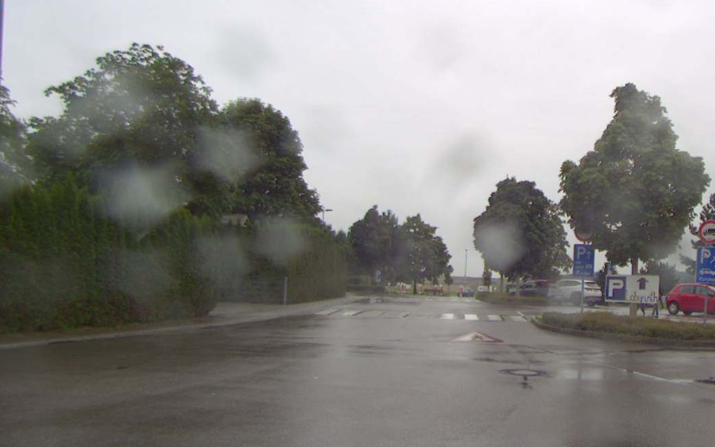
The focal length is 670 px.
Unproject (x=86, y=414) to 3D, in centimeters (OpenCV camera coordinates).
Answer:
(-584, 408, 1576)

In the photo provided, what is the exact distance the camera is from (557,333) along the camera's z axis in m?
15.8

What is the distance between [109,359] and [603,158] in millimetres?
13694

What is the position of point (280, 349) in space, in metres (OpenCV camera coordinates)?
(-2.75, 4.49, 25.35)

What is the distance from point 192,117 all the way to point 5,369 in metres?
12.7

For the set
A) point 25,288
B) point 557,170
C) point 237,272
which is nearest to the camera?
point 25,288

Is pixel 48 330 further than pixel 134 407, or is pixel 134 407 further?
pixel 134 407

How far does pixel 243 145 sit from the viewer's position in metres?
40.5

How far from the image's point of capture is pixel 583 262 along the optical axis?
1836 centimetres

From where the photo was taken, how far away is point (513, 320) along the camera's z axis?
1879cm

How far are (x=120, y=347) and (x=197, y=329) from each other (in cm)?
284

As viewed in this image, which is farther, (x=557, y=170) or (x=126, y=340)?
(x=557, y=170)

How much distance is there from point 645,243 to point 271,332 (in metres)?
14.1

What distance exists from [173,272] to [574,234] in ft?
35.7

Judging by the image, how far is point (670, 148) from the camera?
54.4ft

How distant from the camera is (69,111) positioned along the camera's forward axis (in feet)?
85.1

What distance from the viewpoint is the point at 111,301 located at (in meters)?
16.5

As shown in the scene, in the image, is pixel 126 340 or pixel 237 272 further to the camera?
pixel 237 272

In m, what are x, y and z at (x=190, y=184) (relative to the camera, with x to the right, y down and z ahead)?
(-5.83, -1.27, 25.80)

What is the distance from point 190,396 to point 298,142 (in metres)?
26.7

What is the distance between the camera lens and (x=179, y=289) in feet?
60.7

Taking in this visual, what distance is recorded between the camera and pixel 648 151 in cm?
1657

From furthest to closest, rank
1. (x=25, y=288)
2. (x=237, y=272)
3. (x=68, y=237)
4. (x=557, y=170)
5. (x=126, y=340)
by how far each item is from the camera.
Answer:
(x=237, y=272) > (x=557, y=170) > (x=126, y=340) > (x=68, y=237) > (x=25, y=288)
